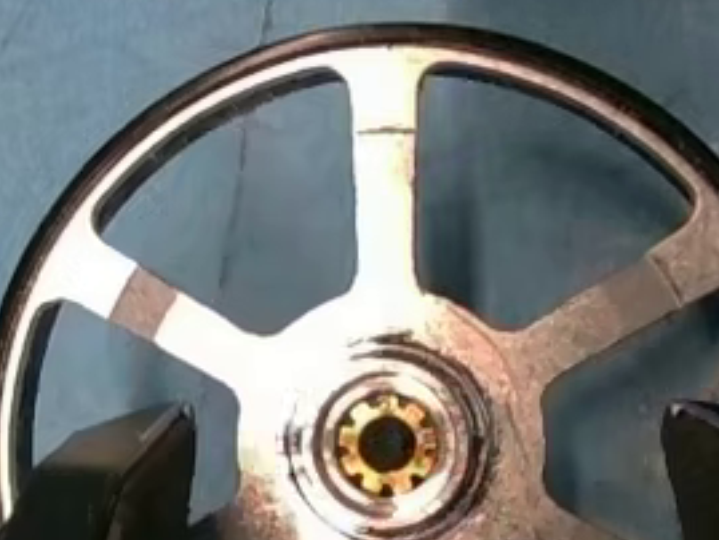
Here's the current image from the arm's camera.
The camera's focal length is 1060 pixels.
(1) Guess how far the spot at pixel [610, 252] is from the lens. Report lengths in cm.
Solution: 12.5 cm
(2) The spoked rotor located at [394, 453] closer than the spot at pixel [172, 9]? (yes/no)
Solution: yes
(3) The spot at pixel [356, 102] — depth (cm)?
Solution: 10.6 cm
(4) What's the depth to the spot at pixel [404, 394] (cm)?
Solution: 9.6 cm
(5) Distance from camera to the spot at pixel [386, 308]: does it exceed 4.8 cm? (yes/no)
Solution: yes
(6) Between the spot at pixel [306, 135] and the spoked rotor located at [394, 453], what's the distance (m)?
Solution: 0.061 m
